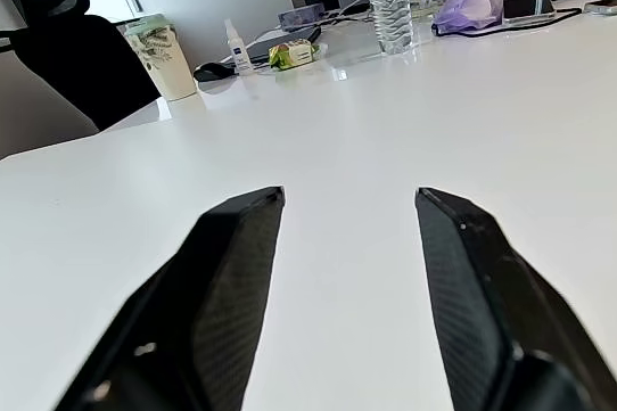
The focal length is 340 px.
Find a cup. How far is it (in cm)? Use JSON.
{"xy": [163, 59], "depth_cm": 64.1}
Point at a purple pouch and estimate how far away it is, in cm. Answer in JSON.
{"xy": [470, 1], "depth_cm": 58.7}
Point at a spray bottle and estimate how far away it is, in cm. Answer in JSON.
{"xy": [235, 43], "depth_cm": 73.5}
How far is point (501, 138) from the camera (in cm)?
27.1
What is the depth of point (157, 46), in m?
0.63
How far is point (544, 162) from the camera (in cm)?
23.0
